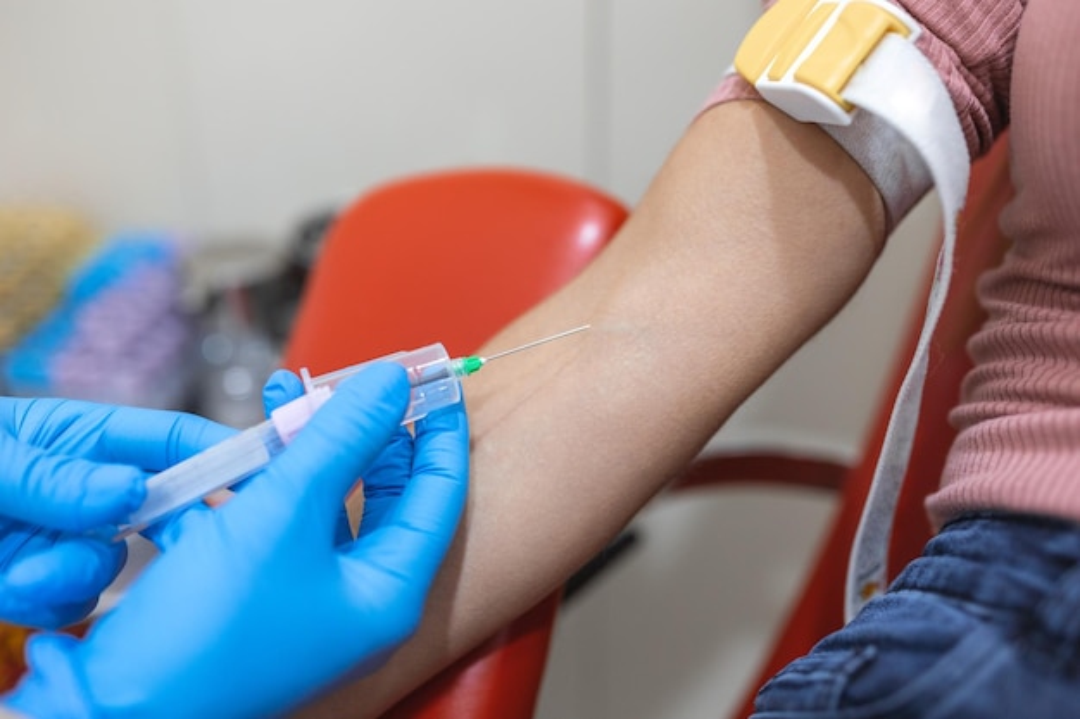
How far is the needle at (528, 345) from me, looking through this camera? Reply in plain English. Estimated at 47.6 centimeters.
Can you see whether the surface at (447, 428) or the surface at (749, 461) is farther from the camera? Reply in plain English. It would be the surface at (749, 461).
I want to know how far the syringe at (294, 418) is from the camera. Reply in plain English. Around 42.4 centimeters.
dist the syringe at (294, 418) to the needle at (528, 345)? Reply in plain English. Approximately 8.7 centimeters.
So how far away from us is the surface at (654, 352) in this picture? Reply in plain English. Roughly 45.5 centimeters from the viewpoint.
